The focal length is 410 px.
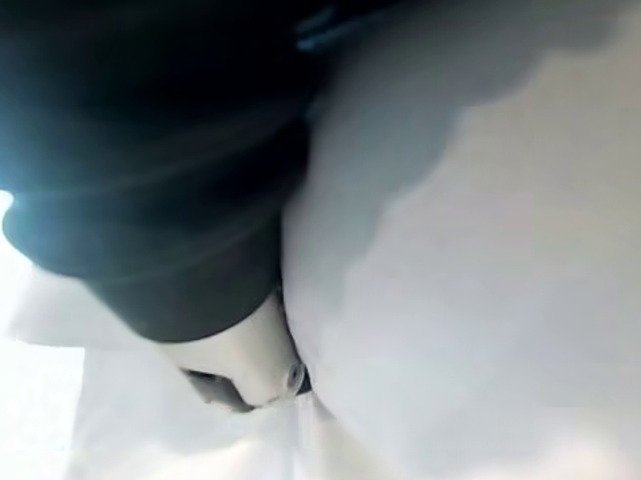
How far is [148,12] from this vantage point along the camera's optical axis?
7.7 cm

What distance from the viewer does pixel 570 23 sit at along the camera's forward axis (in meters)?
0.066

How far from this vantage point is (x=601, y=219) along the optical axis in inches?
2.76

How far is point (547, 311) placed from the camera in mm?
78

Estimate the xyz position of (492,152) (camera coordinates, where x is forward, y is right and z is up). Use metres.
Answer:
(0.080, 0.034, 0.017)

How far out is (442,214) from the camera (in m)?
0.090

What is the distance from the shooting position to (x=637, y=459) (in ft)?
0.240

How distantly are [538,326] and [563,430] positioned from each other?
0.080 feet

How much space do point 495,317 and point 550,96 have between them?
44 millimetres

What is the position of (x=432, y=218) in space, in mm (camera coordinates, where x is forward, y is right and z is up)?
(92, 25, 5)

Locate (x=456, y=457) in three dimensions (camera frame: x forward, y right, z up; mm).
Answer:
(98, 35, -56)

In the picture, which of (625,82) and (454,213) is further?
(454,213)

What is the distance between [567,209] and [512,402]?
4.3 cm

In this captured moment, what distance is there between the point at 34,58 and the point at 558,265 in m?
0.102

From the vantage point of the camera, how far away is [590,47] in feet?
0.215

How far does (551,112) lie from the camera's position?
2.82 inches

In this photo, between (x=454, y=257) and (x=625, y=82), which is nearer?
(x=625, y=82)

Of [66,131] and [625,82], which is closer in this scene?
[625,82]

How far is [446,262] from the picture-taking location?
9.0cm
